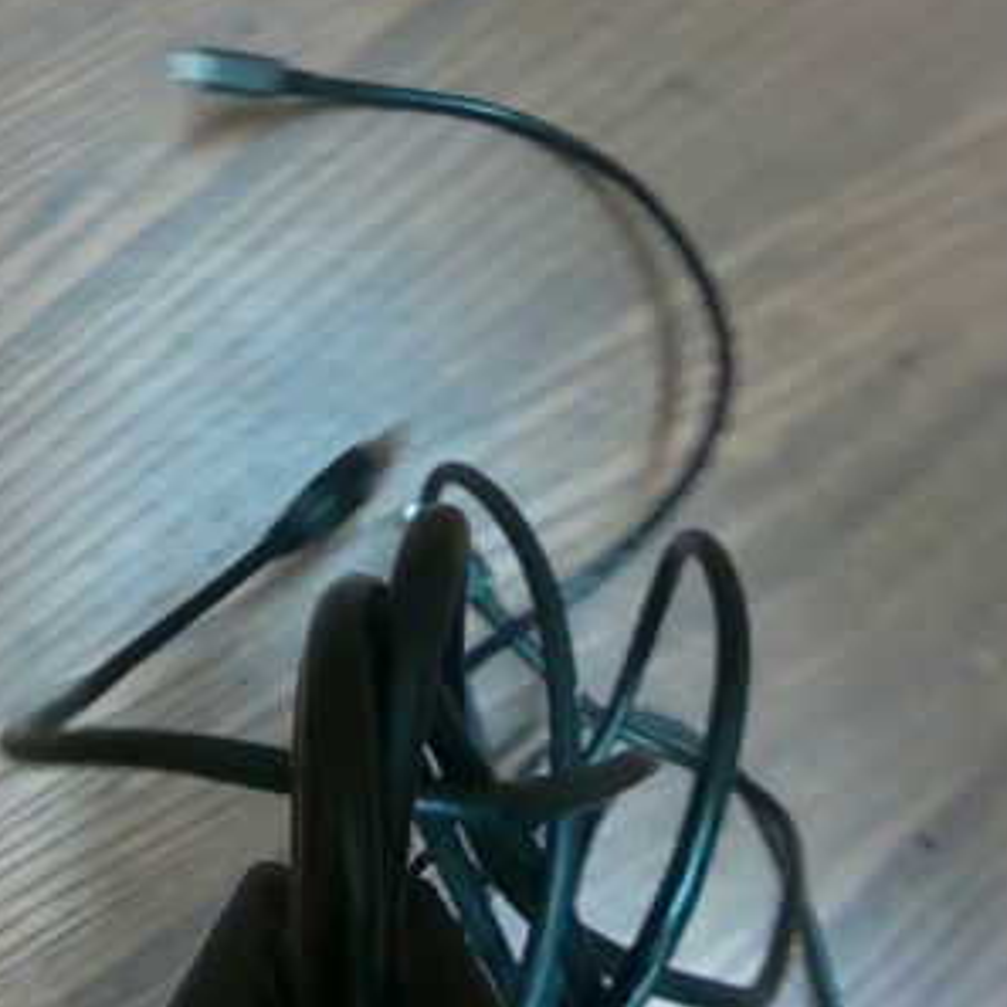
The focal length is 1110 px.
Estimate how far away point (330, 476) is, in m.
0.31
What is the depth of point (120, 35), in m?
0.32
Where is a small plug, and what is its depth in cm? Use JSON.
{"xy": [337, 489], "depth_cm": 31.1}
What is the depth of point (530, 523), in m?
0.31
